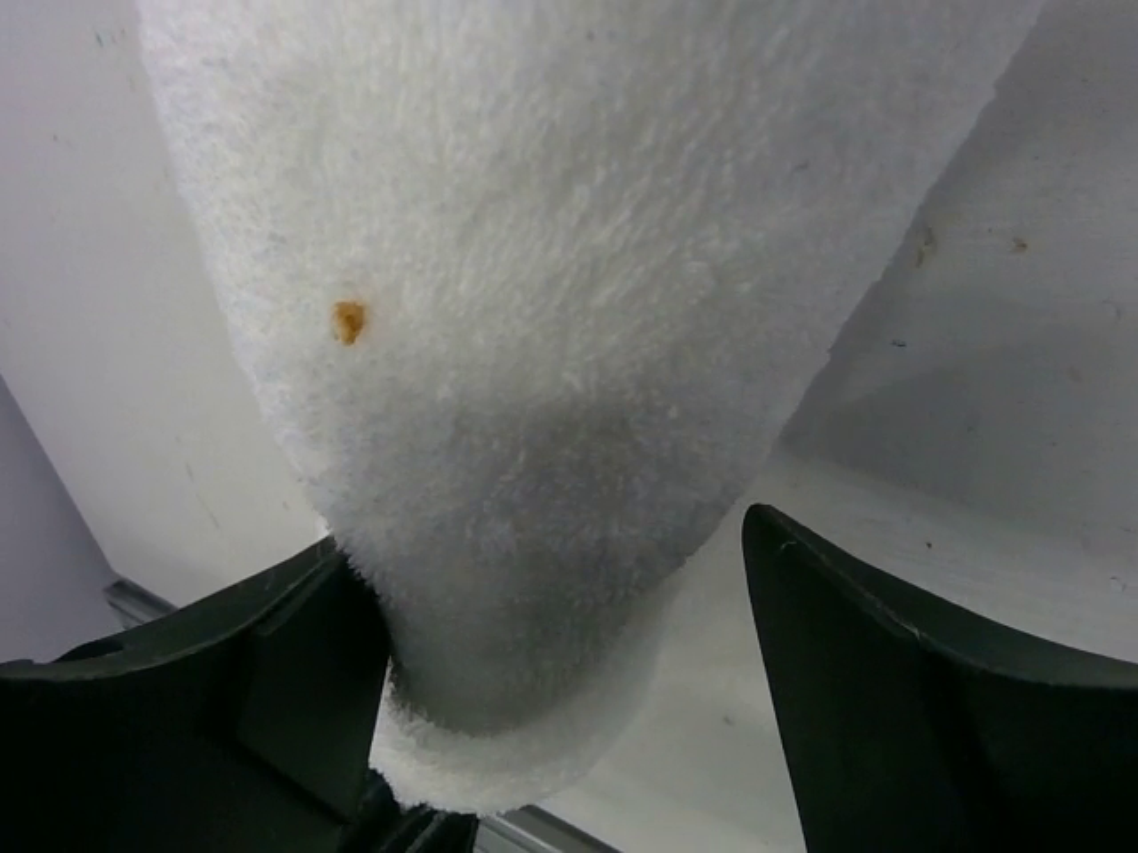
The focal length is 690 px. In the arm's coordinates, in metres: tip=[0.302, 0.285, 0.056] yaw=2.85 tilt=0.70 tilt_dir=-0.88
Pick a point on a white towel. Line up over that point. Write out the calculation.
White towel: at (543, 256)
Going straight down, the gripper lands at: (681, 422)
Offset right in the picture: about 0.024 m (measured in the arm's xy plane; from this camera angle, the point appears left of the landing spot)
Offset up in the picture: about 0.069 m
Picture right, in the arm's axes = (cos(yaw), sin(yaw)) = (cos(2.85), sin(2.85)) = (-0.958, 0.287)
Picture up, in the arm's axes = (-sin(yaw), cos(yaw)) = (-0.287, -0.958)
Move = offset right * picture right + offset up * picture up = 0.024 * (-0.958, 0.287) + 0.069 * (-0.287, -0.958) = (-0.043, -0.059) m
Target = tip + move = (0.302, 0.285) + (-0.043, -0.059) = (0.259, 0.226) m
Length of the move = sqrt((-0.043)^2 + (-0.059)^2) = 0.073 m
Lined up already (within 0.02 m)? 0.073 >= 0.02, so no
